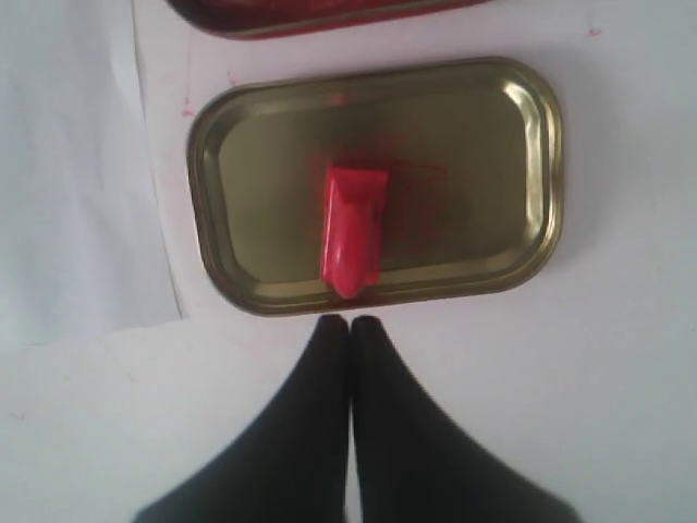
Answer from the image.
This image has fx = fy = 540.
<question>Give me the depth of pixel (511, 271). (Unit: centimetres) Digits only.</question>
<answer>21</answer>
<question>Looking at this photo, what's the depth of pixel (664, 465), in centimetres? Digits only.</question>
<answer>23</answer>
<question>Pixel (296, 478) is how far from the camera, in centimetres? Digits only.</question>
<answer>6</answer>
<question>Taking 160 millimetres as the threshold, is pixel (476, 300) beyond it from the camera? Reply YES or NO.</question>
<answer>YES.</answer>
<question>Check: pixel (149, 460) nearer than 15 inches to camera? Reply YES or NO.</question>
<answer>YES.</answer>
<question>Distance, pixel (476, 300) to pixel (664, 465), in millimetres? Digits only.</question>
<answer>113</answer>
